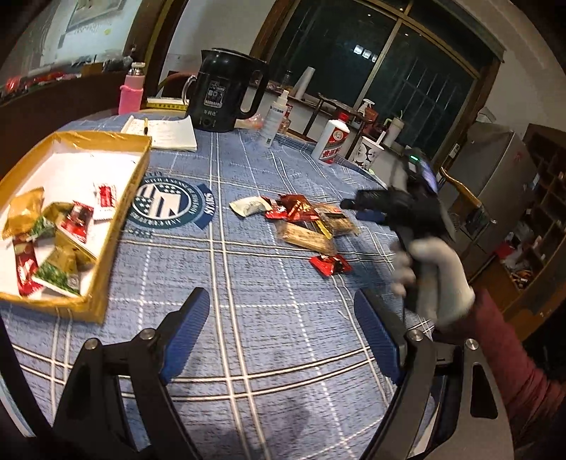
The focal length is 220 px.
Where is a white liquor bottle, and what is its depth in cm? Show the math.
Position in the image: (333, 140)
Edges: (321, 132), (343, 144)
Size in the image = sqrt((343 - 321)**2 + (144 - 132)**2) = 25 px
Physical size ~ 7.5 cm
Distance = focal length * physical size / size in the image = 220 * 7.5 / 25 = 66.0 cm
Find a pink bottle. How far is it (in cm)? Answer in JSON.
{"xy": [132, 92], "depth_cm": 45.2}
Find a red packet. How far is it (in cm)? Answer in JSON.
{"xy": [331, 264], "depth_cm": 28.3}
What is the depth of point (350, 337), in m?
0.22
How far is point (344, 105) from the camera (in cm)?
138.5
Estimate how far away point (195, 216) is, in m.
0.27
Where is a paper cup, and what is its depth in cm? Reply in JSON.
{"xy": [370, 154], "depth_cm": 68.7}
